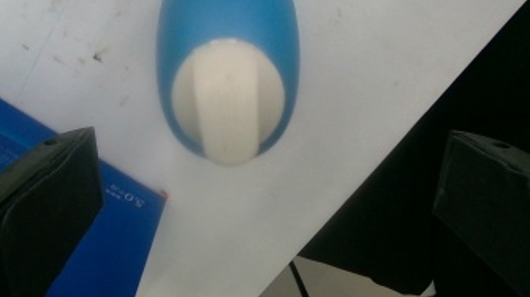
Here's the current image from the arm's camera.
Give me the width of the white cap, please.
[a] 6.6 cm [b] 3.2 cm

b

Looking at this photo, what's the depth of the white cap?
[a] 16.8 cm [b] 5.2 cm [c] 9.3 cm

c

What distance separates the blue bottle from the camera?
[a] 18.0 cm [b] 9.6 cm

b

